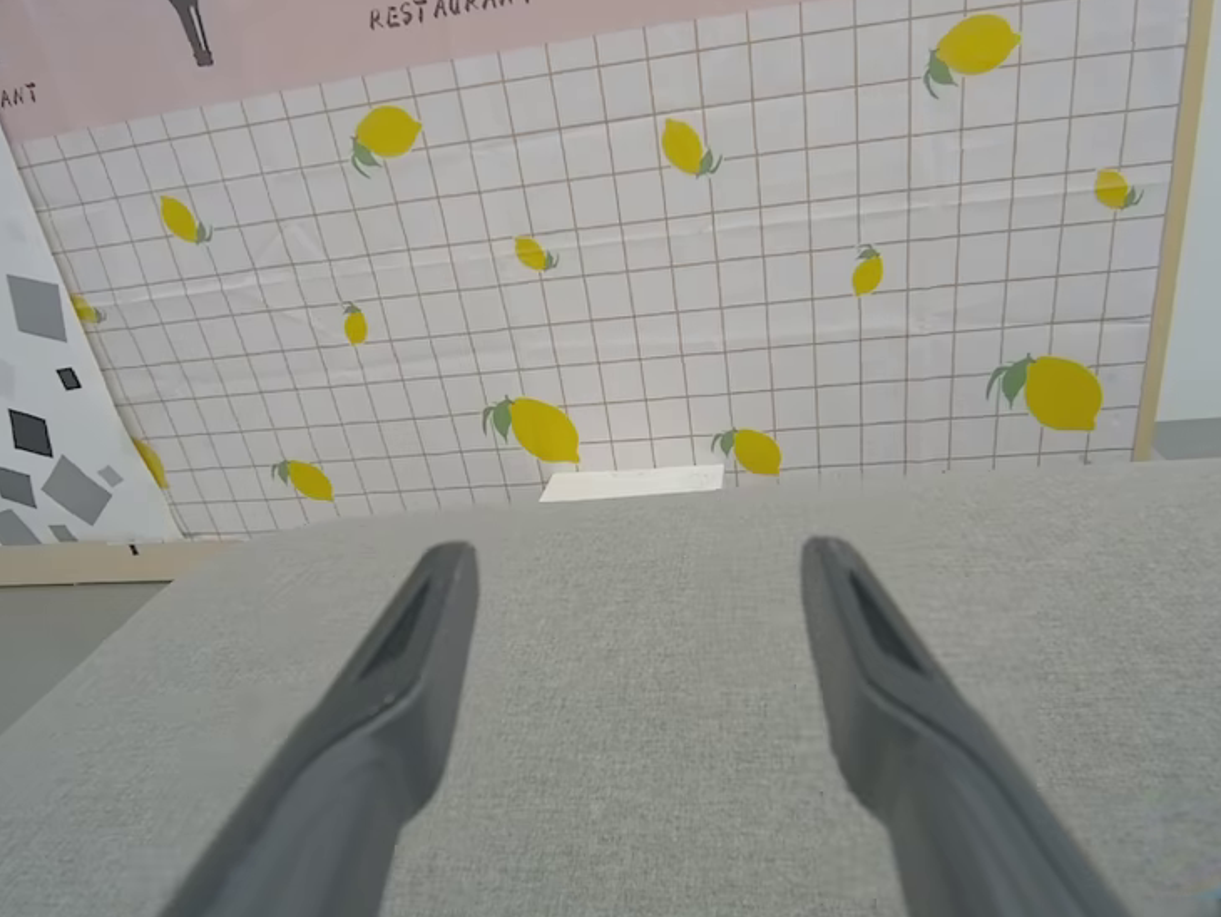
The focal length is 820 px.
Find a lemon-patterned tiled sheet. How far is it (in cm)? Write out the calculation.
Pixel: (753, 241)
Endpoints: (92, 334), (1167, 203)
Size in pixels = √((1167 − 92)² + (334 − 203)²) = 1083 px
Actual size ≈ 124.0 cm
Depth = focal length × actual size ÷ size in pixels = 820 × 124.0 ÷ 1083 = 93.9 cm
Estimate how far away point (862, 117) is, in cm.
78.9
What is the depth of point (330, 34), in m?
0.82
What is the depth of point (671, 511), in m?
0.45
